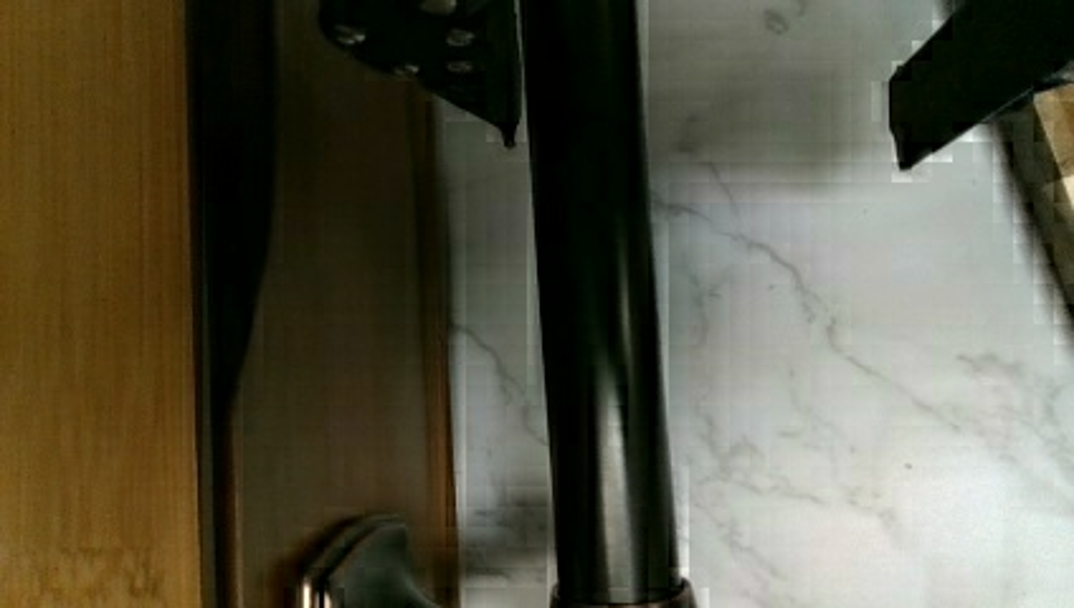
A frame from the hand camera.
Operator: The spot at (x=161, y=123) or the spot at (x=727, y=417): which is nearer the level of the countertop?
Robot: The spot at (x=727, y=417)
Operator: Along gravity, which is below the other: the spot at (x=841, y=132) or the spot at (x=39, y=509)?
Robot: The spot at (x=841, y=132)
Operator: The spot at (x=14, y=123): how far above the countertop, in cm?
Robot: Roughly 13.0 cm
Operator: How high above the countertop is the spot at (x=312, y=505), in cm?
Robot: Roughly 9.6 cm
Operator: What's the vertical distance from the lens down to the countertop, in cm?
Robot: Roughly 21.9 cm
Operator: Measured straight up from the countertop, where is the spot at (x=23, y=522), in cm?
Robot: Roughly 13.1 cm
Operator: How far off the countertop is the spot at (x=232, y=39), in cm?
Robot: Roughly 11.8 cm
